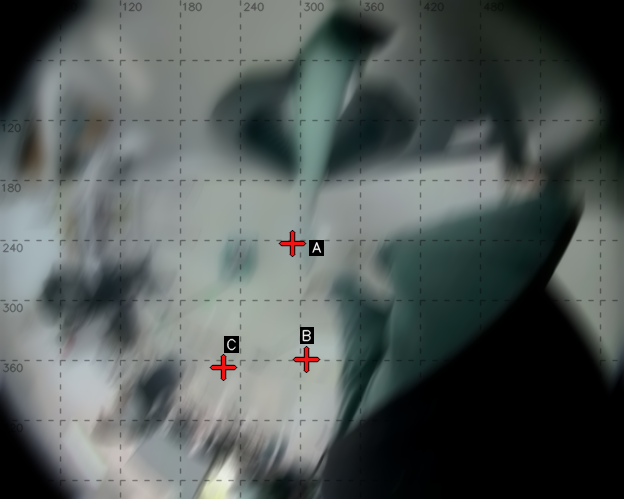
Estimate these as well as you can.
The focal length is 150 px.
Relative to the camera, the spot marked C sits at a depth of 118.1 cm.
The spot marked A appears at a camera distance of 90.1 cm.
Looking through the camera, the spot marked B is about 103.0 cm away.
